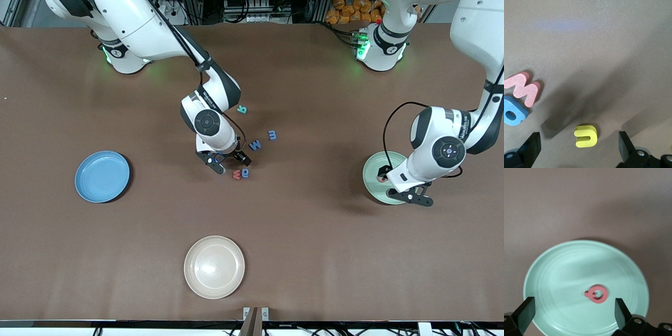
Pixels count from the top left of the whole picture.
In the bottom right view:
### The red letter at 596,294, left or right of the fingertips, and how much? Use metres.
right: 0.033

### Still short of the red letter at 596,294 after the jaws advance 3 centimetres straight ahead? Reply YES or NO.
YES

